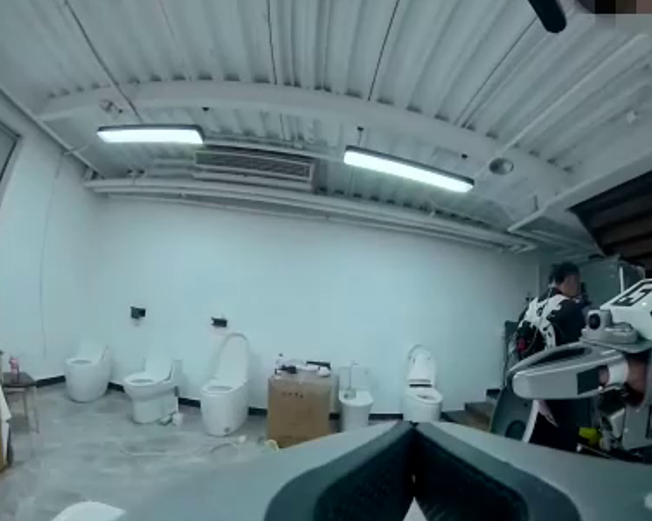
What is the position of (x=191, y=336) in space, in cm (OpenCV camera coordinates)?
(-171.0, 88.3, 319.4)

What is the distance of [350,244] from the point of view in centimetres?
347.4

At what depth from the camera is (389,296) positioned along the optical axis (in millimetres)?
3305

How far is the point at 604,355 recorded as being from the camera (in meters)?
0.127

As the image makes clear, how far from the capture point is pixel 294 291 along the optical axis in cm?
332.8

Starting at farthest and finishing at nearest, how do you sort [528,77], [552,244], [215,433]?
[552,244]
[215,433]
[528,77]

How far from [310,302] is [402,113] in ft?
7.544

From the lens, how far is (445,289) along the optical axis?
10.903 ft

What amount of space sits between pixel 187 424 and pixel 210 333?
1.097m

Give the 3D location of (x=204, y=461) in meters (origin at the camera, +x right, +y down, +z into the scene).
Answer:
(-1.089, 1.541, 1.785)

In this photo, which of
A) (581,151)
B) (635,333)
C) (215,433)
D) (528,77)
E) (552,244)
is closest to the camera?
(635,333)

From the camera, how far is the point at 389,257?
135.27 inches

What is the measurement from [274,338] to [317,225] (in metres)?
1.524

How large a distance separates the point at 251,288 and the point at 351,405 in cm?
184.7

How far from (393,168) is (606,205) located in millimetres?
2410

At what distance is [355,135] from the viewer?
2460 millimetres

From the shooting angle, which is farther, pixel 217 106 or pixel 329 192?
pixel 329 192

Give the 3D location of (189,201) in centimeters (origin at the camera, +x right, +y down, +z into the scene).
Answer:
(-182.5, -79.3, 353.5)

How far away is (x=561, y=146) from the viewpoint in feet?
5.500

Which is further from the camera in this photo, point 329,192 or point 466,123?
point 329,192

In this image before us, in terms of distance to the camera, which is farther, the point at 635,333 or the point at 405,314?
the point at 405,314

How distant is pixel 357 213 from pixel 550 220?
8.145ft

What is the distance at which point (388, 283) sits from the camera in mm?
3347
